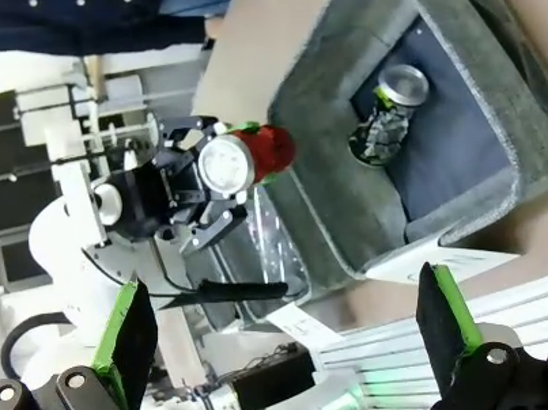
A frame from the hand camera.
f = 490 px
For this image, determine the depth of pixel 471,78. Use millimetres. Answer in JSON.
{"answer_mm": 295}

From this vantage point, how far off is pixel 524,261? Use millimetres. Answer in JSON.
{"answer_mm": 404}

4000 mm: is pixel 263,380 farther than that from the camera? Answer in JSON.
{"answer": false}

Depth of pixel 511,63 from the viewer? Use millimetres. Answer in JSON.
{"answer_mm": 313}

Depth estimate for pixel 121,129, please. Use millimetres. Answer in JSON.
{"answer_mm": 5290}

